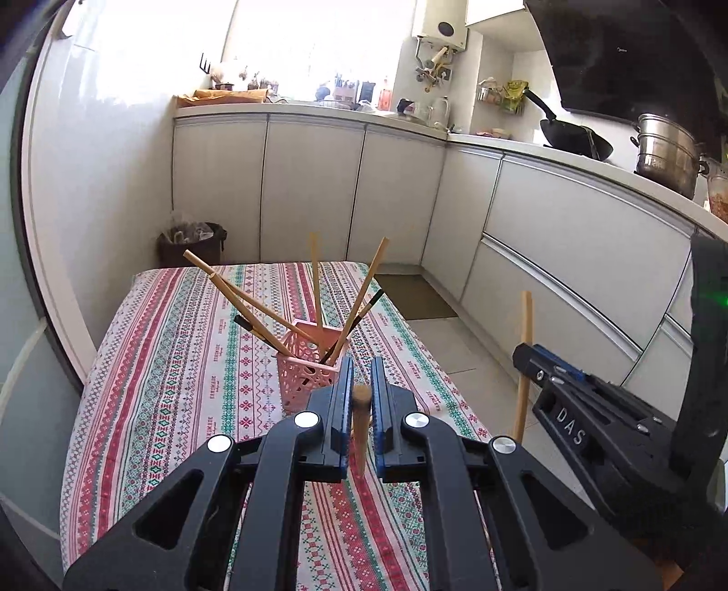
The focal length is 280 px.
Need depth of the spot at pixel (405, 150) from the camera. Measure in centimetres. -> About 110.4 centimetres
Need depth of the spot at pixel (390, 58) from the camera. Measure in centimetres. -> About 130.4 centimetres
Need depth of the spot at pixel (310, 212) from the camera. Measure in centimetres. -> About 114.4 centimetres
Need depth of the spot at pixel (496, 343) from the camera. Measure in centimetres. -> About 96.2 centimetres
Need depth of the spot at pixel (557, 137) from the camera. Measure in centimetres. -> About 73.7 centimetres
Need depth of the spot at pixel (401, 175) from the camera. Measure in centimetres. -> About 116.5 centimetres
